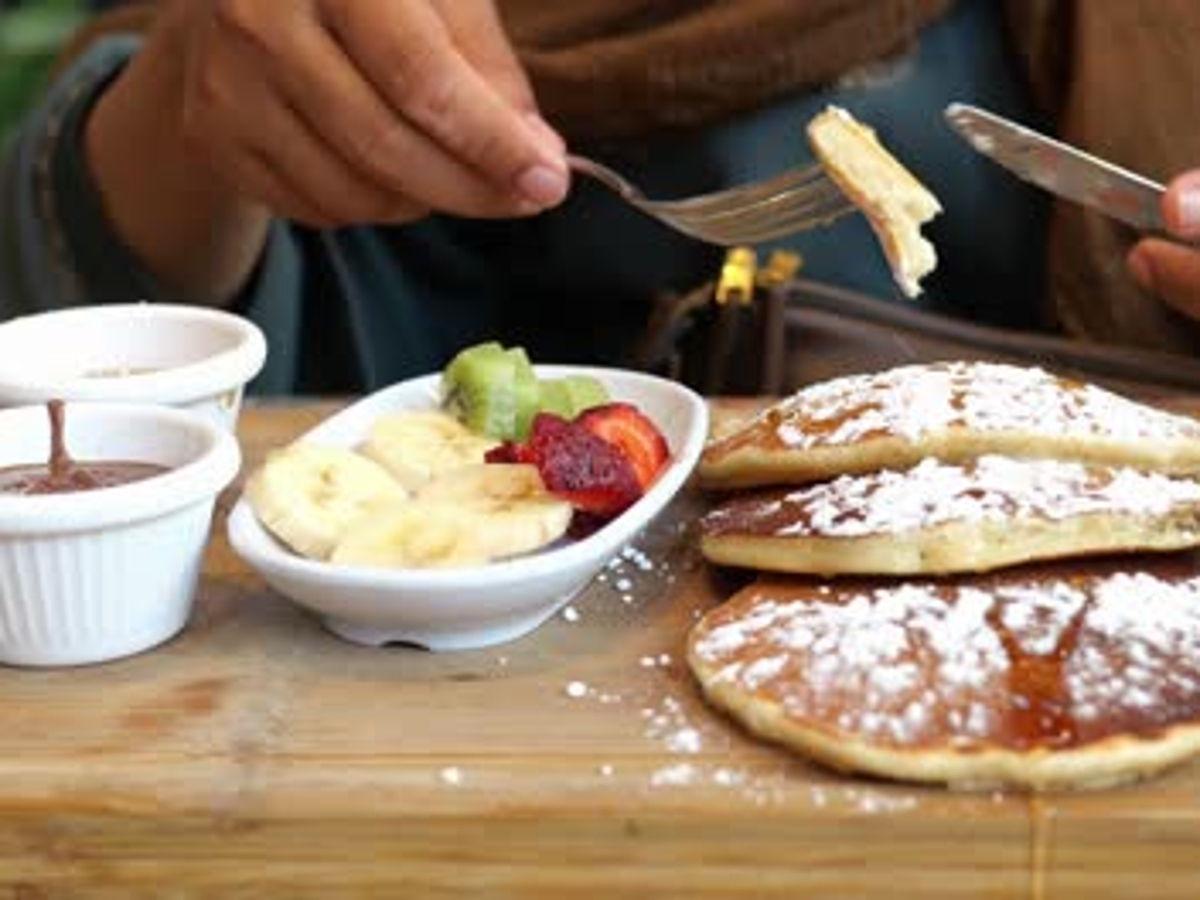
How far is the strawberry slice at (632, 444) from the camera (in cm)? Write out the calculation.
Opposite edges: (584, 410), (654, 484)
Real size ≈ 2.2 cm
Size in the image = √((654 - 584)² + (484 - 410)²) = 102 px
Focal length ≈ 2240 px
Depth = focal length · real size / size in the image = 2240 · 2.2 / 102 = 48.3 cm
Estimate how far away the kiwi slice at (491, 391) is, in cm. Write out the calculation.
Opposite edges: (493, 341), (493, 439)
Real size ≈ 2.3 cm
Size in the image = 439 - 341 = 98 px
Depth = focal length · real size / size in the image = 2240 · 2.3 / 98 = 52.6 cm
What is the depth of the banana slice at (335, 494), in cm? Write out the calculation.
Opposite edges: (268, 532), (366, 457)
Real size ≈ 2.6 cm
Size in the image = √((366 - 268)² + (532 - 457)²) = 123 px
Depth = focal length · real size / size in the image = 2240 · 2.6 / 123 = 47.3 cm
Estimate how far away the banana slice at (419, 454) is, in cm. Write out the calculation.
Opposite edges: (357, 448), (498, 444)
Real size ≈ 3.2 cm
Size in the image = √((498 - 357)² + (448 - 444)²) = 141 px
Depth = focal length · real size / size in the image = 2240 · 3.2 / 141 = 50.8 cm
